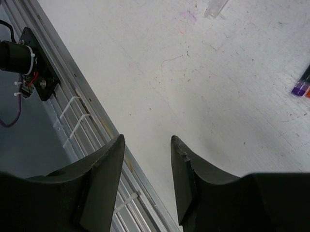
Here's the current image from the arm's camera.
Input: gripper pushed 200mm where it points... still short of the translucent cap at (x=215, y=7)?
Output: no
Input: From the jaws, how far left or right is the translucent cap at (x=215, y=7), in mm?
Output: right 74mm
